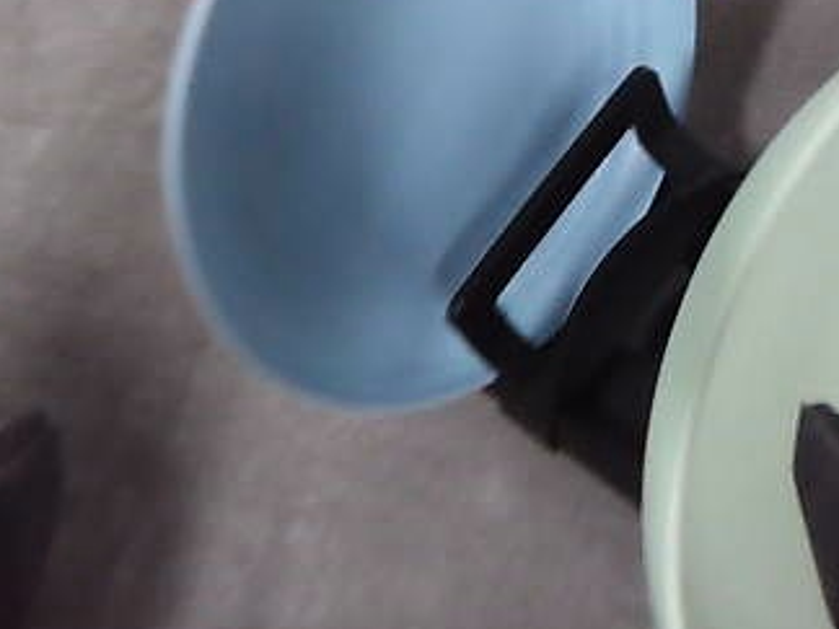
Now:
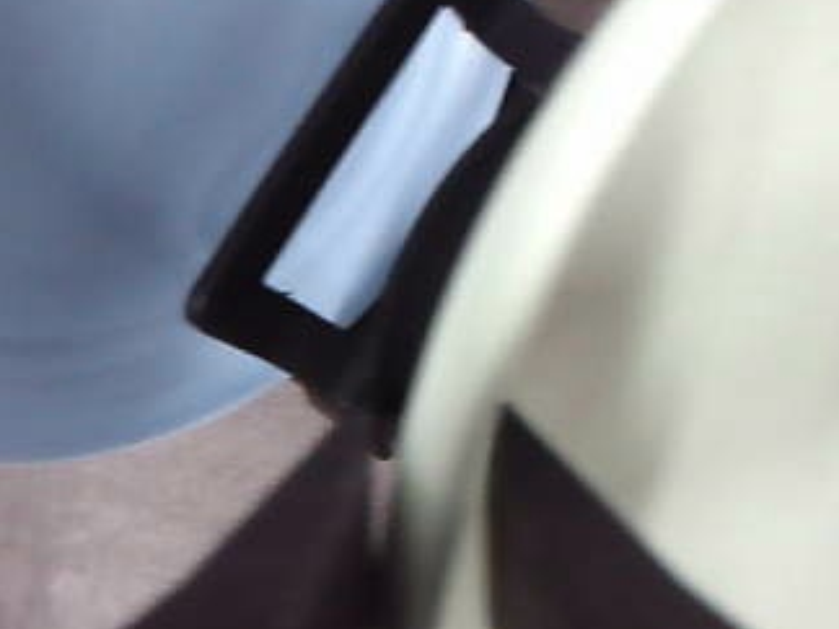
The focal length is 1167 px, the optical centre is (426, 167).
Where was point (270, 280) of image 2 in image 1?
[497, 303]
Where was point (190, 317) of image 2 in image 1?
[449, 315]
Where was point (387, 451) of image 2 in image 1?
[558, 445]
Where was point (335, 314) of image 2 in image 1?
[530, 337]
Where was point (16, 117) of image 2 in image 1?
[347, 169]
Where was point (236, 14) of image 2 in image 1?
[485, 117]
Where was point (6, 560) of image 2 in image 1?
[252, 513]
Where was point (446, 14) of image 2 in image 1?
[629, 132]
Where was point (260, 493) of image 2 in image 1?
[454, 473]
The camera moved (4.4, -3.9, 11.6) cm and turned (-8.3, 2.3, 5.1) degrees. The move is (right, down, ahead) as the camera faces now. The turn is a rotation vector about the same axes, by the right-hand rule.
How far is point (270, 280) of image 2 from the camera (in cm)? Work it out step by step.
Match in image 1: (497, 303)
Lens distortion: small
With the camera's turn undone = (497, 303) rotated by (8.3, -2.3, -5.1) degrees = (454, 129)
Disparity in x = 454 - 270 = 184 px
Pixels from centre = 454 - 426 = 28 px
Depth = (focal length * move right - pixels from centre * move ahead) / disparity = (1167 * 4.4 - 28 * 11.6) / 184 = (5134.8 - 324.8) / 184 = 4810 / 184 = 26.1 cm
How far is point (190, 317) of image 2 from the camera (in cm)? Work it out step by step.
Match in image 1: (449, 315)
Lens distortion: small
With the camera's turn undone = (449, 315) rotated by (8.3, -2.3, -5.1) degrees = (408, 145)
Disparity in x = 408 - 190 = 218 px
Pixels from centre = 408 - 426 = -18 px
Depth = (focal length * move right - pixels from centre * move ahead) / disparity = (1167 * 4.4 - (-18) * 11.6) / 218 = (5134.8 - (-208.8)) / 218 = 5343.6 / 218 = 24.5 cm
